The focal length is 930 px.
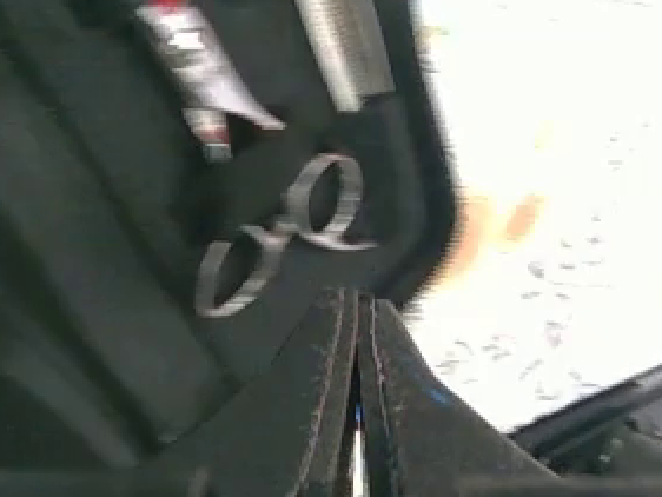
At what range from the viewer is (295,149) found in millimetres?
225

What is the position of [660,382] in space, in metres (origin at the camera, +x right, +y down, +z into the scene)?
(0.220, 0.089, 0.611)

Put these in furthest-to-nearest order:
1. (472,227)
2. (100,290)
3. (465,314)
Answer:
(465,314), (472,227), (100,290)

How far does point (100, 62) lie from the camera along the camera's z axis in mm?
178

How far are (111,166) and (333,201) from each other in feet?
0.23

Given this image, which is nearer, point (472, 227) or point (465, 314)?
point (472, 227)

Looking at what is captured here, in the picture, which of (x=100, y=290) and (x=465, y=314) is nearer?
(x=100, y=290)

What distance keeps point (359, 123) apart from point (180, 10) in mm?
69

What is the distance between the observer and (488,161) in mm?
319

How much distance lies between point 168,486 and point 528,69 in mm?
293

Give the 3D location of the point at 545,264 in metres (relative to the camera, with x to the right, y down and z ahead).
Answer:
(0.092, 0.007, 0.392)

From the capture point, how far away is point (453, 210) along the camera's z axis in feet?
0.93

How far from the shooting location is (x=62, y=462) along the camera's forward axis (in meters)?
0.21

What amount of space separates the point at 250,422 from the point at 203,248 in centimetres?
12.8

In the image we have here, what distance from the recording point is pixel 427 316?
0.34m

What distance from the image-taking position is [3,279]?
183mm

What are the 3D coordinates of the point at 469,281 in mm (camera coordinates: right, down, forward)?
(53, 12, 348)

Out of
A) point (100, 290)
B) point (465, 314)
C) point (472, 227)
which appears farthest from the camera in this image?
point (465, 314)

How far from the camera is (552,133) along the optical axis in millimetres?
342

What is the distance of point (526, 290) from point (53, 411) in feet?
0.78

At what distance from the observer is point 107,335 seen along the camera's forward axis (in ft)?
0.69

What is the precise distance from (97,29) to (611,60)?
0.776 ft
